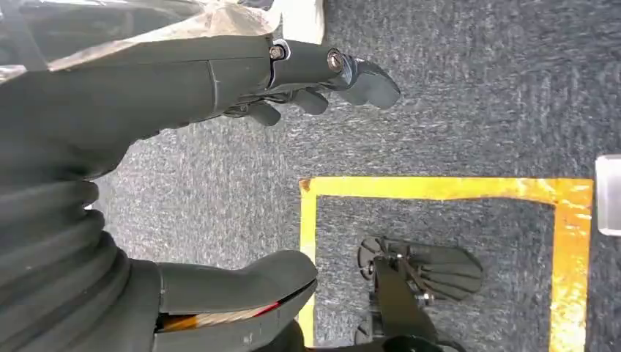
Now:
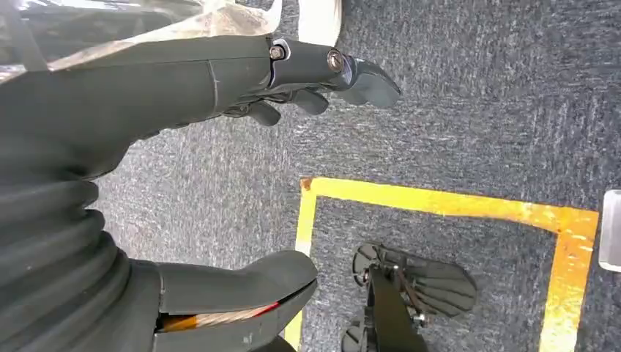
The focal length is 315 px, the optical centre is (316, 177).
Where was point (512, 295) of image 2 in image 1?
[518, 271]
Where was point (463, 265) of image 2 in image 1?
[466, 247]
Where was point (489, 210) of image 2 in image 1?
[486, 190]
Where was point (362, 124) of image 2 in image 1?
[353, 120]
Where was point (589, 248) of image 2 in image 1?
[587, 216]
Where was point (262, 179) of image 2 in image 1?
[262, 185]
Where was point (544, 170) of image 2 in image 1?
[534, 144]
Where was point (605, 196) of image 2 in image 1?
[597, 163]
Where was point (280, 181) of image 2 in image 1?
[280, 185]
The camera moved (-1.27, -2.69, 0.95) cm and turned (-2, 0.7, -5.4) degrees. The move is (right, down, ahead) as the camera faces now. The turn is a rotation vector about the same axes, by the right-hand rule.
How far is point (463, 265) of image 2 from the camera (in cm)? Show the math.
Same point in image 1: (466, 247)
Lens distortion: small
With the camera's turn undone = (466, 247) rotated by (2, -0.7, 5.4) degrees = (454, 249)
Parallax in y = 249 - 265 = -16 px
Pixels from centre = 249 - 177 = 72 px
Depth = (focal length × move down - pixels from centre × move ahead) / parallax = (315 × (-2.69) - 72 × 0.95) / (-16) = (-847.35 - 68.4) / (-16) = -915.75 / (-16) = 57.2 cm
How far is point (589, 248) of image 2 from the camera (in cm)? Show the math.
Same point in image 1: (587, 216)
Lens distortion: small
With the camera's turn undone = (587, 216) rotated by (2, -0.7, 5.4) degrees = (575, 229)
Parallax in y = 229 - 248 = -19 px
Pixels from centre = 229 - 177 = 52 px
Depth = (focal length × move down - pixels from centre × move ahead) / parallax = (315 × (-2.69) - 52 × 0.95) / (-19) = (-847.35 - 49.4) / (-19) = -896.75 / (-19) = 47.2 cm
